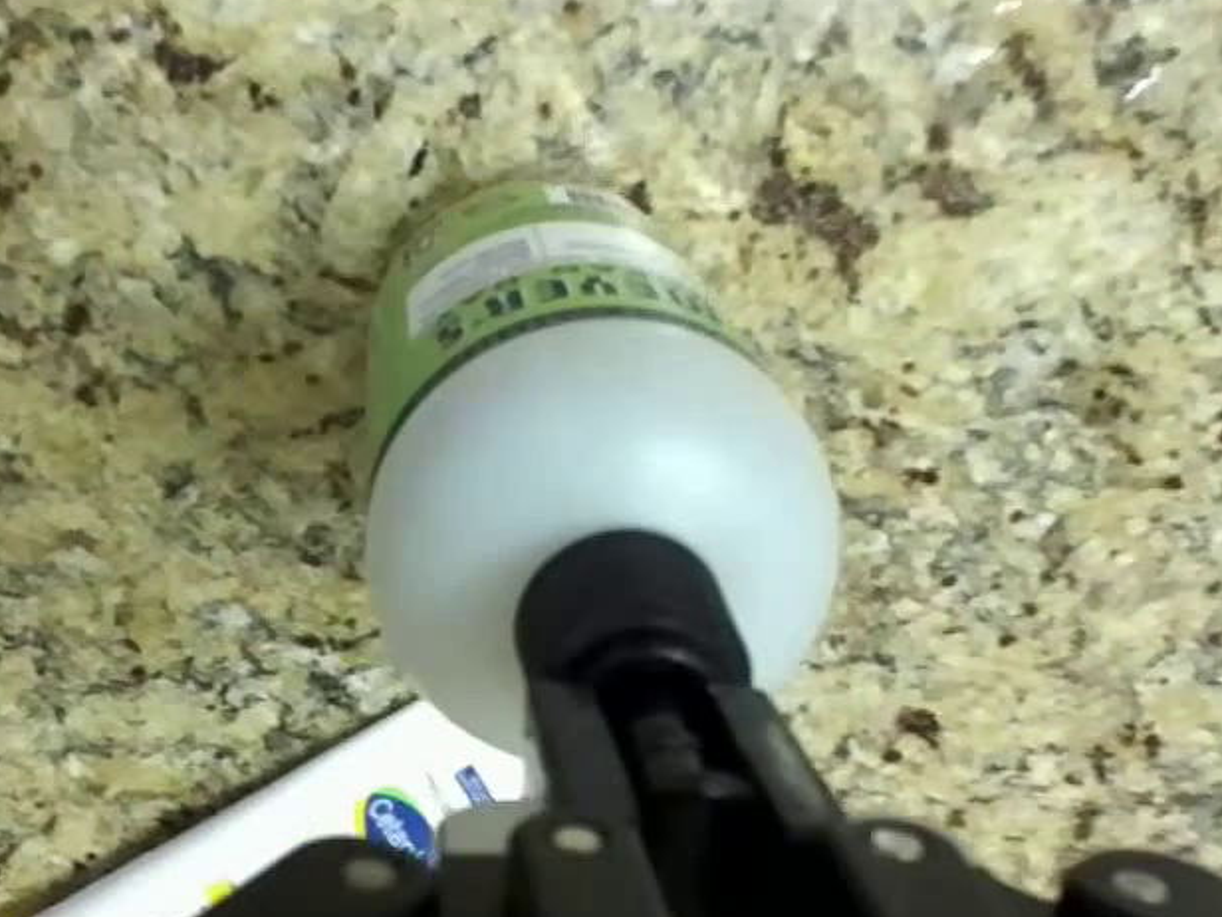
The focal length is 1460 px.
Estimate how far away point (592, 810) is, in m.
0.14
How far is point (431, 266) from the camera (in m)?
0.25
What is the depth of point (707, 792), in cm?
14.6
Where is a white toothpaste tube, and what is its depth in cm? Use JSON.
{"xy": [407, 771], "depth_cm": 35.9}
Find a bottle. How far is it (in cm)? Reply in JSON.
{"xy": [574, 407], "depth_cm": 18.9}
